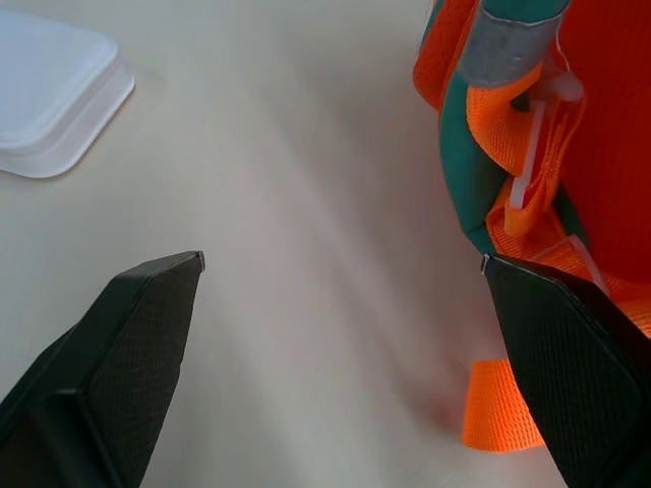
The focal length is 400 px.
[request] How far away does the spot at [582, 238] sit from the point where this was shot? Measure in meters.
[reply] ~0.120 meters
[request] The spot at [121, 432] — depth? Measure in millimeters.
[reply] ~62 millimeters
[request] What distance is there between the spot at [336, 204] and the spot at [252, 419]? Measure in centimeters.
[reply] ~10.2 centimeters
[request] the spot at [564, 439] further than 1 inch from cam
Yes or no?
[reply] yes
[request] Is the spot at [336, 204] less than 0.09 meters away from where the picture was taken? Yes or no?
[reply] no
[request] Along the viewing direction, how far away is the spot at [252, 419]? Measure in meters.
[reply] ~0.140 meters
